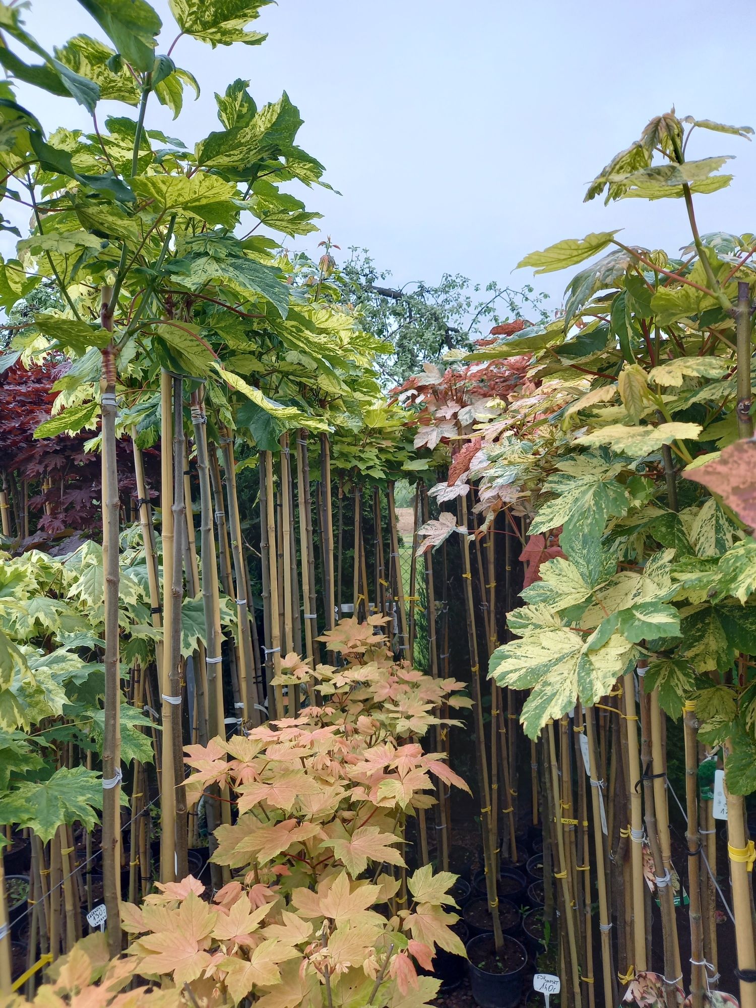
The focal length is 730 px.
Prompt: So how far away from us is the bamboo stake at x=110, y=644 in this picture? Answer in a sentence.
Response: From where the picture was taken, the bamboo stake at x=110, y=644 is about 5.7 feet away.

Prompt: Please compute the straight-line distance between pixel x=608, y=594 and the bamboo stake at x=110, y=644. Answer in a sentence.
Response: The vector from pixel x=608, y=594 to the bamboo stake at x=110, y=644 has a length of 3.8 feet.

Prompt: Along the viewing direction, how far away is pixel x=608, y=594? Tell me briefly.
Response: Pixel x=608, y=594 has a depth from the camera of 5.1 feet.

Prompt: Depth to pixel x=565, y=590, please. Tell me briefly.
Response: The camera's distance to pixel x=565, y=590 comes out to 5.2 feet.

Prompt: Is distance camera to pixel x=589, y=548 smaller than 3 feet?
Response: No

Prompt: What's the depth to pixel x=556, y=359? Tell me briefly.
Response: The camera depth at pixel x=556, y=359 is 5.8 feet.

Prompt: I need the actual distance from pixel x=556, y=359 to pixel x=589, y=548, not the on-screen one. Answer in a sentence.
Response: The direct distance between pixel x=556, y=359 and pixel x=589, y=548 works out to 1.6 feet.

